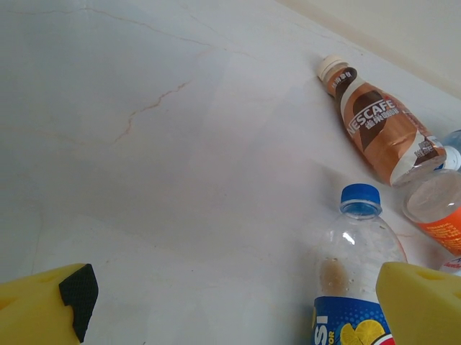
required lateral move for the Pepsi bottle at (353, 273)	right
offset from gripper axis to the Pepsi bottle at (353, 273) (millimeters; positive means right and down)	[82, 75]
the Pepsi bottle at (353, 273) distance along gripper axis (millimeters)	76
